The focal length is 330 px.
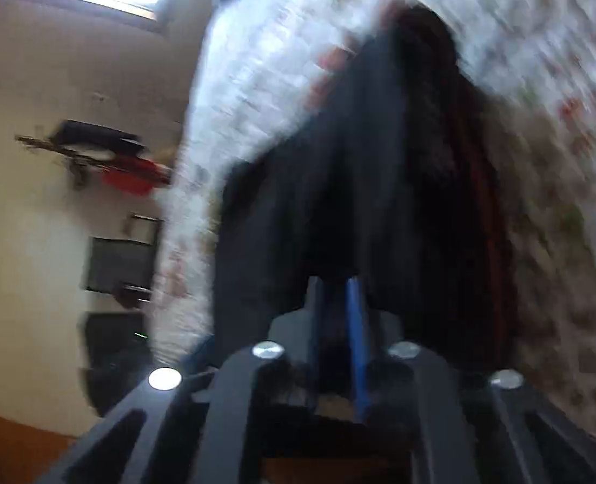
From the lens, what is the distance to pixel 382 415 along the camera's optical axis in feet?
0.218

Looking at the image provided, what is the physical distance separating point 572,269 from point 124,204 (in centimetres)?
288.2

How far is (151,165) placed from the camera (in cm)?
241.8

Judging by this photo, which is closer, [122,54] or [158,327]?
[158,327]

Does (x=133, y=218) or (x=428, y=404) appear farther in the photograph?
(x=133, y=218)

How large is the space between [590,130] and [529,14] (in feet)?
0.239

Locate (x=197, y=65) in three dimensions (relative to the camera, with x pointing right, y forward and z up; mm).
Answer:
(-892, 2426, 1451)

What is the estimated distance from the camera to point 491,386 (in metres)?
0.063

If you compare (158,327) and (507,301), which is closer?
(507,301)

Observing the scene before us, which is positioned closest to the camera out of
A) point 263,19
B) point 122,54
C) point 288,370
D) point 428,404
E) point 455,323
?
point 428,404

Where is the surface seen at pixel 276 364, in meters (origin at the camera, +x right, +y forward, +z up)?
(-0.006, 0.079, -0.031)

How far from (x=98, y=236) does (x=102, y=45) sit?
1581mm

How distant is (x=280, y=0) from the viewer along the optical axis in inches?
22.02

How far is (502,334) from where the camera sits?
111 millimetres

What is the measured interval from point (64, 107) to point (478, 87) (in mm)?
3304

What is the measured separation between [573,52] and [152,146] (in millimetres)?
3184

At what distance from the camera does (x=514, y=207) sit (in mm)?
121

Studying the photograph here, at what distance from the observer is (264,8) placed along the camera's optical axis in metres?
0.718

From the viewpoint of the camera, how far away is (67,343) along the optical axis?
6.610ft

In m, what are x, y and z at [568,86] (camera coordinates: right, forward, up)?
(0.114, 0.094, 0.064)

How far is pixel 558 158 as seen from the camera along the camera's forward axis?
0.333 feet

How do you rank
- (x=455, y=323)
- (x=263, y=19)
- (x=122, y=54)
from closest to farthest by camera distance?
(x=455, y=323)
(x=263, y=19)
(x=122, y=54)

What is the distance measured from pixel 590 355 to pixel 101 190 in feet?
9.647
